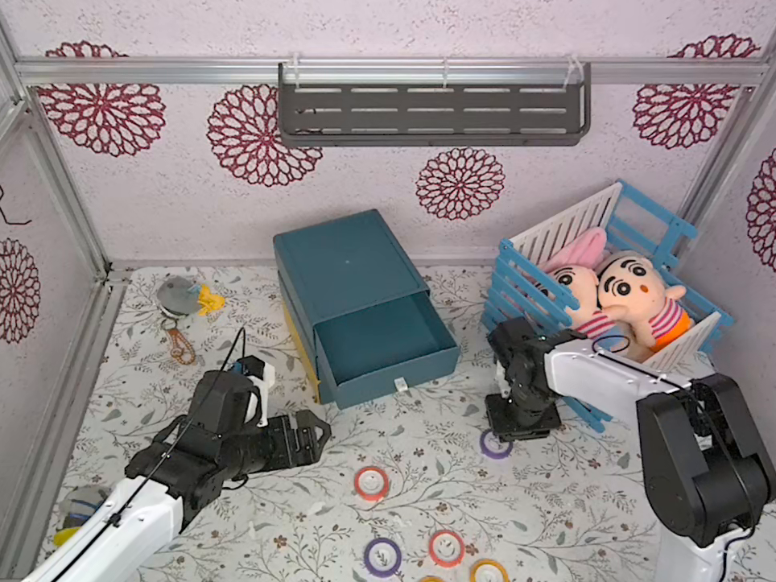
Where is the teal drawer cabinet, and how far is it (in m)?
(363, 316), 0.864 m
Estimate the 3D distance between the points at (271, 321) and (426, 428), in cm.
36.5
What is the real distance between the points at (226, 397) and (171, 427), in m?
0.076
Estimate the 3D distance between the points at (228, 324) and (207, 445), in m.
0.531
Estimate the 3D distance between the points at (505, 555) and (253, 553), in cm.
36.5
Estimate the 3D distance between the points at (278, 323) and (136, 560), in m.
0.647
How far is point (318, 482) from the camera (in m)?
0.941
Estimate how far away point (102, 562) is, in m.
0.488
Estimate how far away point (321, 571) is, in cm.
85.4
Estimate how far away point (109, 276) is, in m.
1.257
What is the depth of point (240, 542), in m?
0.880
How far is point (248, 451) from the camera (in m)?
0.703
